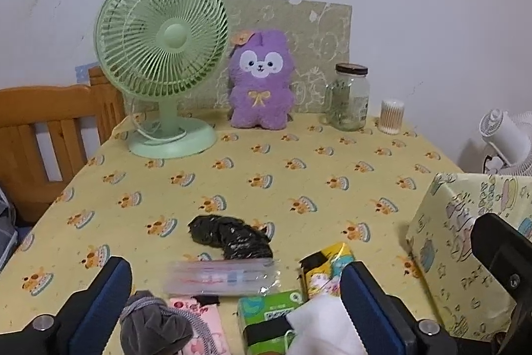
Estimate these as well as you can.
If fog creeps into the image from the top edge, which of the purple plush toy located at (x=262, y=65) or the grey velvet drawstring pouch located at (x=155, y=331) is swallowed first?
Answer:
The purple plush toy.
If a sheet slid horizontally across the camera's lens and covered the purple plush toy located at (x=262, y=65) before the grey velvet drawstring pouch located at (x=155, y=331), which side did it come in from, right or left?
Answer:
Right.
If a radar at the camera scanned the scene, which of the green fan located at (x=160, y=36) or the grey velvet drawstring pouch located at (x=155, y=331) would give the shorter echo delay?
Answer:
The grey velvet drawstring pouch.
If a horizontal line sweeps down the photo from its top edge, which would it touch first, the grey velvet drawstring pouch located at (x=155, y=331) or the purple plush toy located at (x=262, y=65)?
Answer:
The purple plush toy.
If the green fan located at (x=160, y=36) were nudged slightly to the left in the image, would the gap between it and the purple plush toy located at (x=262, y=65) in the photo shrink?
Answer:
No.
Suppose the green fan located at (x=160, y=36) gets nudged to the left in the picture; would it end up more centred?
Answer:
No.
